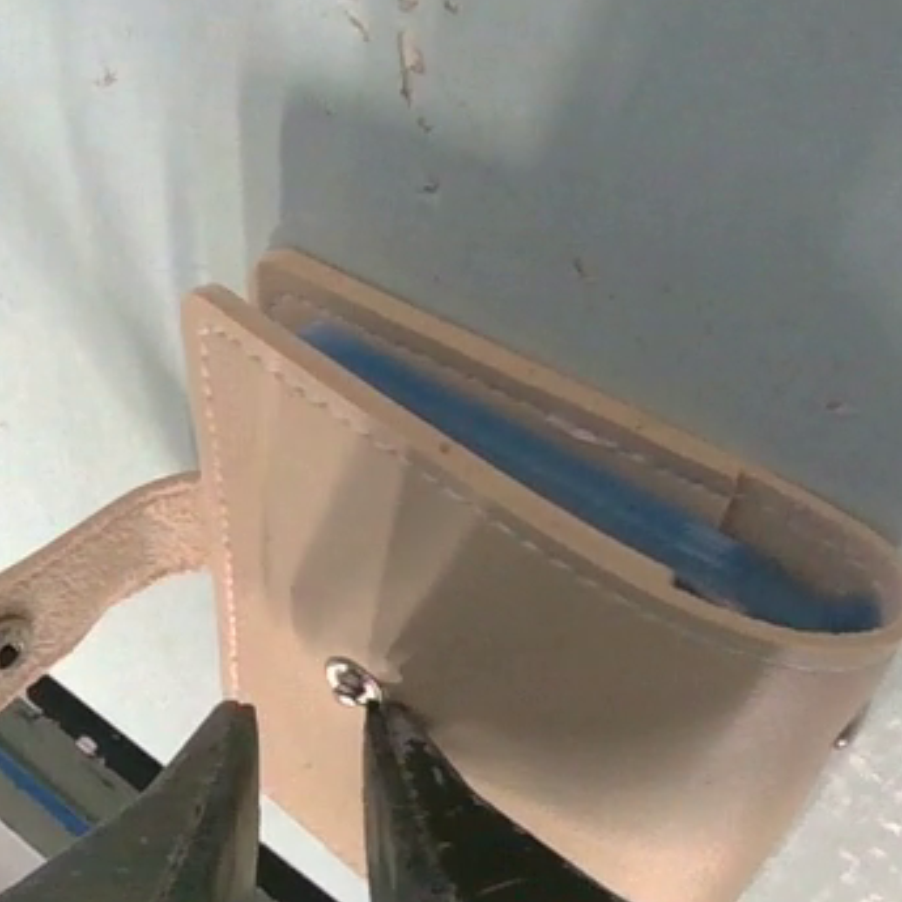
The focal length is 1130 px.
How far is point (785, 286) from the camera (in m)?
0.089
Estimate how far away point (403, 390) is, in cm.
12.3
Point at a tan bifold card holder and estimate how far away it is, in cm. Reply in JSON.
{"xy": [634, 675], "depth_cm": 10.5}
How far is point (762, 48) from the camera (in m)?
0.079
